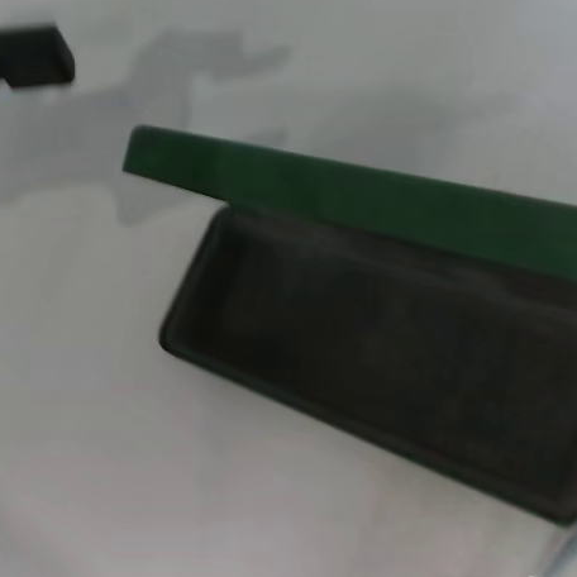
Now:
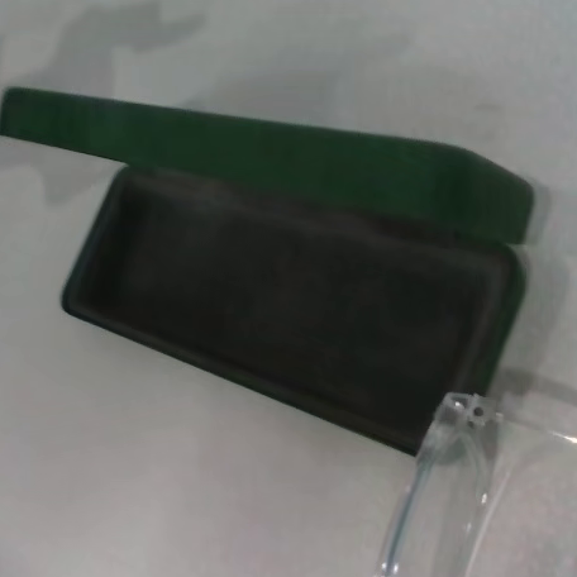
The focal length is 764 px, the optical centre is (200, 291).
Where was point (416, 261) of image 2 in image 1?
[543, 318]
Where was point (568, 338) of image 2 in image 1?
out of view
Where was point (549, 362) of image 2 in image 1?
out of view
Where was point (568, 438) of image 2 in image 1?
out of view
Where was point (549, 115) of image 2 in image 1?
out of view
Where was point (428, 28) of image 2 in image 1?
[551, 91]
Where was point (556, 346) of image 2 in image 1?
out of view
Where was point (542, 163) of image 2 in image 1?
out of view
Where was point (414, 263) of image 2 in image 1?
[540, 321]
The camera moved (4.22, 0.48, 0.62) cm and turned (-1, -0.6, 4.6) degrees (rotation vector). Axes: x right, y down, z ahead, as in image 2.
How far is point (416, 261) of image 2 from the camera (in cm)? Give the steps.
In image 1: (543, 318)
Lens distortion: small
Without the rotation = (543, 318) rotated by (1, 0.6, -4.6) degrees = (553, 277)
Shift in x = 553 − 416 = 137 px
Pixels from centre = 553 − 200 = 353 px
Depth = (focal length × move right − pixels from centre × move ahead) ÷ shift = (764 × 4.22 − 353 × 0.62) ÷ 137 = (3224.08 − 218.86) ÷ 137 = 3005.22 ÷ 137 = 21.9 cm
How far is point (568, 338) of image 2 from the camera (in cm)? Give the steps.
In image 1: out of view, so can't triangulate
Estimated depth ≈ 20.7 cm
